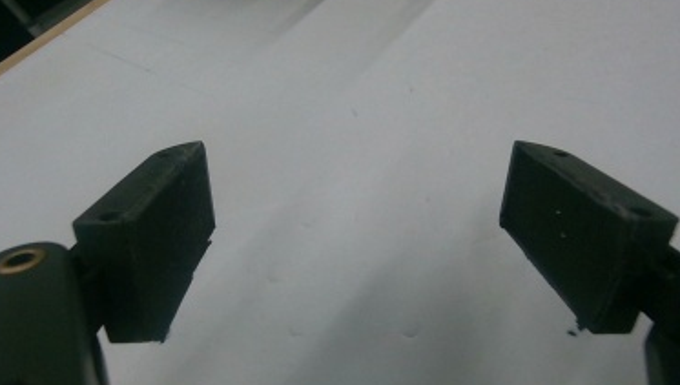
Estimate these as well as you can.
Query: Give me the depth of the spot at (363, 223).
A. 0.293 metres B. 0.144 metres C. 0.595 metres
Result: B.
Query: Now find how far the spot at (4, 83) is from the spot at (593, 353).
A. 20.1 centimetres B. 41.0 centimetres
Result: B.
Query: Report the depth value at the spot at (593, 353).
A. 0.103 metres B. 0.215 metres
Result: A.
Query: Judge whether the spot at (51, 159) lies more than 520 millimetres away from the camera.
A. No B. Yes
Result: A.
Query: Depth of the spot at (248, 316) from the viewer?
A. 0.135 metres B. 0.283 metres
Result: A.
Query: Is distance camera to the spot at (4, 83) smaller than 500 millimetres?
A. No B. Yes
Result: B.
